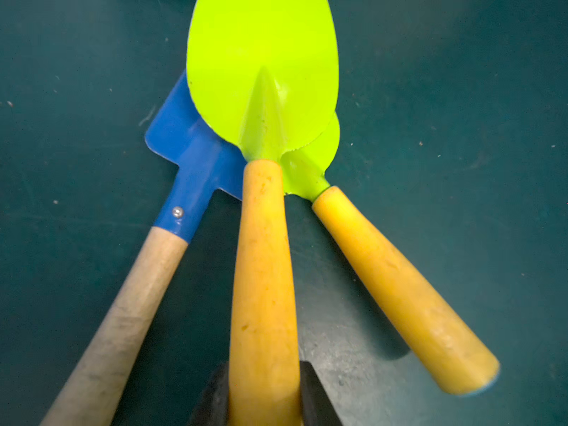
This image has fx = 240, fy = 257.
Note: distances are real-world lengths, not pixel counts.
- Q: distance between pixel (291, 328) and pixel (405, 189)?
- 11.7 cm
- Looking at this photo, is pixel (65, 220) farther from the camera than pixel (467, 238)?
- Nope
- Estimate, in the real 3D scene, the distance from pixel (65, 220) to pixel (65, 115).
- 5.3 cm
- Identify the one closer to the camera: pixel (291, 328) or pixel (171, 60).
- Pixel (291, 328)
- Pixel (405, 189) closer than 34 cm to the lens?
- Yep
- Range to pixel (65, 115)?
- 11.9 cm
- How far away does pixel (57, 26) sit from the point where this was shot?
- 13.0 cm
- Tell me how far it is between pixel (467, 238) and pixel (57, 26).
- 26.7 cm
